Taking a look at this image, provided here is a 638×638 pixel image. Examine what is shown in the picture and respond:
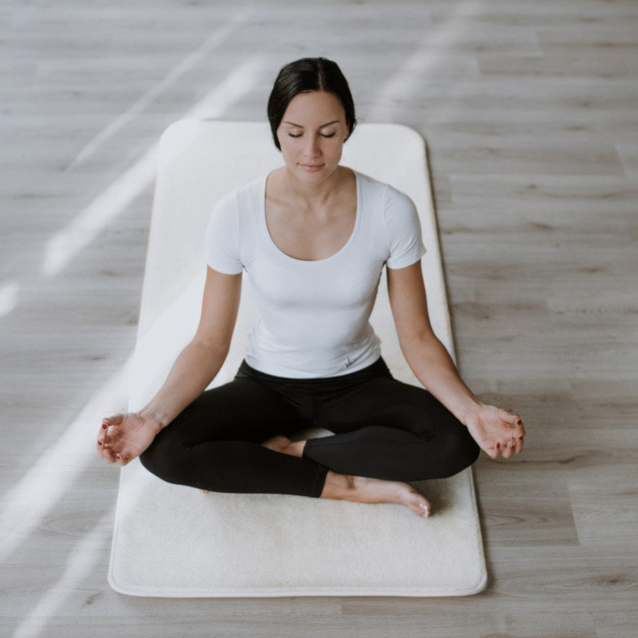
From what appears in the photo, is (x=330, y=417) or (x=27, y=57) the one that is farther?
(x=27, y=57)

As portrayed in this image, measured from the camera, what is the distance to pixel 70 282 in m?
2.01

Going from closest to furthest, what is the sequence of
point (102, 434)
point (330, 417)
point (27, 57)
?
1. point (102, 434)
2. point (330, 417)
3. point (27, 57)

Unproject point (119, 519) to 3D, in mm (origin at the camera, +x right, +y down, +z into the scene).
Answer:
(-424, 425, 1587)

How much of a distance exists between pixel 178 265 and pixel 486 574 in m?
1.10

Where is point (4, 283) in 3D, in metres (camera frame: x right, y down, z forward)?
(-0.84, -0.09, 1.99)

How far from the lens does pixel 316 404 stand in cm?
154

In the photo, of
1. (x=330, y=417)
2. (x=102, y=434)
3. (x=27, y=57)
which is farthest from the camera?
(x=27, y=57)

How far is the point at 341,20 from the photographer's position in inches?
109

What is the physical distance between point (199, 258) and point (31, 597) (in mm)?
942

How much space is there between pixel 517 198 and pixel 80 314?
129 centimetres

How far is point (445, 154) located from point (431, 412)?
115 centimetres

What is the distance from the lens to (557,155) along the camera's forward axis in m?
2.37

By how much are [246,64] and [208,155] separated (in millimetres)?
510

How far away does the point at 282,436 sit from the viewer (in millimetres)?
1599

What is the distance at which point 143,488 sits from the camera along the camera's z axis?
163 cm

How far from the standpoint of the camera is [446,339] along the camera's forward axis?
6.23ft

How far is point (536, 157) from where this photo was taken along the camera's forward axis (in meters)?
2.36

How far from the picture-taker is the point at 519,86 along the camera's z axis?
2.58 meters

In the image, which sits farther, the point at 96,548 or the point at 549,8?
the point at 549,8

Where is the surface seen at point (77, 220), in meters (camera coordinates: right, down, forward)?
(-0.69, -0.28, 2.14)

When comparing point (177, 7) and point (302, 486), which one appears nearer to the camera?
point (302, 486)

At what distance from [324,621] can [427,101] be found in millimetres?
1718
